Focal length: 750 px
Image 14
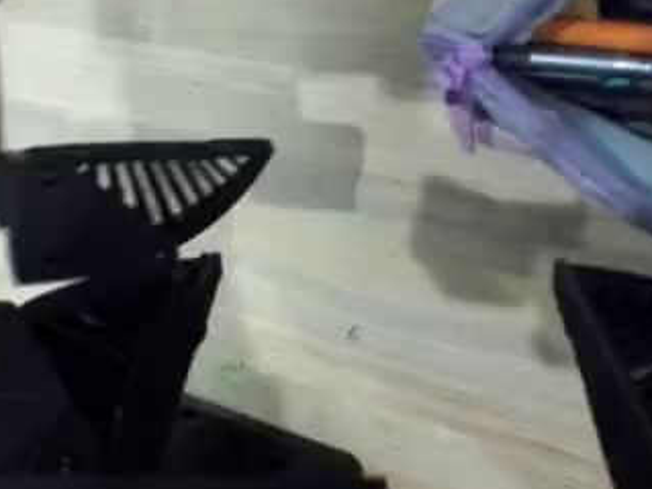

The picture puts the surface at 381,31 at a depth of 0.35 m.
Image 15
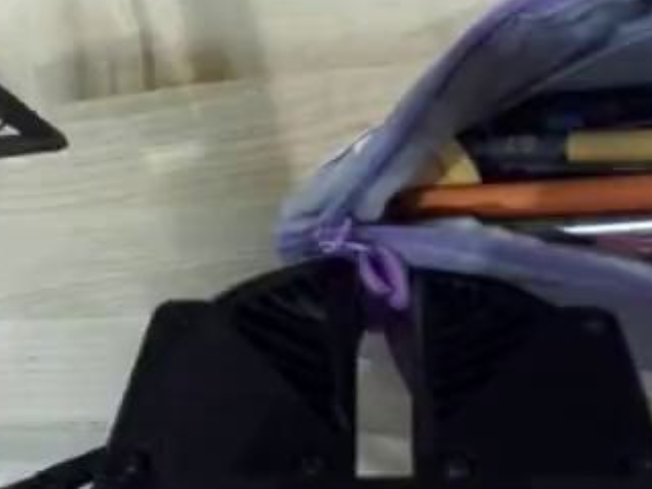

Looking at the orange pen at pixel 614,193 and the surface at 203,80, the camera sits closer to the orange pen at pixel 614,193.
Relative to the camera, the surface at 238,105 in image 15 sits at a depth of 0.30 m.
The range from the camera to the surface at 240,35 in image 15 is 0.29 m.
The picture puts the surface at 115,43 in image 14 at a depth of 0.43 m.
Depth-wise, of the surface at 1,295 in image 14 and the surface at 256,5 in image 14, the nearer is the surface at 256,5 in image 14.
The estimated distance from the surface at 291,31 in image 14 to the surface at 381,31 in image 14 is 0.05 m.
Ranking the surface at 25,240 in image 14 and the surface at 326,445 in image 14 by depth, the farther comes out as the surface at 326,445 in image 14.
